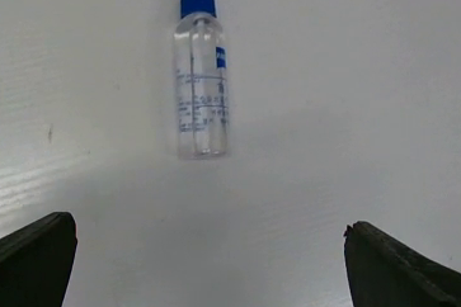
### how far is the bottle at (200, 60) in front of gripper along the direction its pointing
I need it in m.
0.164

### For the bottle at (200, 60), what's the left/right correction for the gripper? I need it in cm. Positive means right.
-1.2

